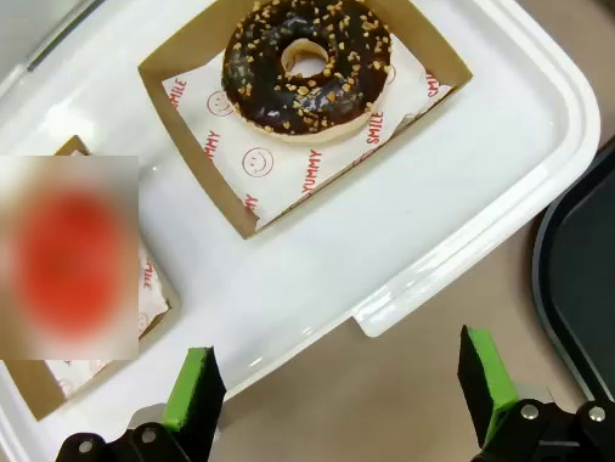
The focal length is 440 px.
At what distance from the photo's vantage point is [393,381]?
23.5cm

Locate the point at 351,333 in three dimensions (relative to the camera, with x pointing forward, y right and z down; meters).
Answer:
(0.243, 0.025, 0.058)

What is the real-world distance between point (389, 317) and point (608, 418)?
136 millimetres

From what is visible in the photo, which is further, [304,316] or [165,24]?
[165,24]

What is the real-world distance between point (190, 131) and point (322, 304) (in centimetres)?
12.5

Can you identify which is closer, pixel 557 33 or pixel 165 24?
pixel 557 33

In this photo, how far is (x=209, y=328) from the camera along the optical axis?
0.253 meters

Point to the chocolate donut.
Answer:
[305, 66]

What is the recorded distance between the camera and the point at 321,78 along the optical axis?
212mm

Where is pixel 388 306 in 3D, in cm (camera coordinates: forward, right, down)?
(21.6, 4.0, 3.8)

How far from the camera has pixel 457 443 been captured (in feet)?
0.734

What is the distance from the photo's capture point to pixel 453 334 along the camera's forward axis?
0.757 ft

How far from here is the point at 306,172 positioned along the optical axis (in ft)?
0.806

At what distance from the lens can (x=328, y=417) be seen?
240 mm

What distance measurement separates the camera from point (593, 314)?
0.213 meters

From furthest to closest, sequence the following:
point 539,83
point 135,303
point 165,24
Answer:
point 165,24 → point 135,303 → point 539,83

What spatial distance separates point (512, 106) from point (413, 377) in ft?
0.536

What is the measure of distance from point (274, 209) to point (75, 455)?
0.593 feet
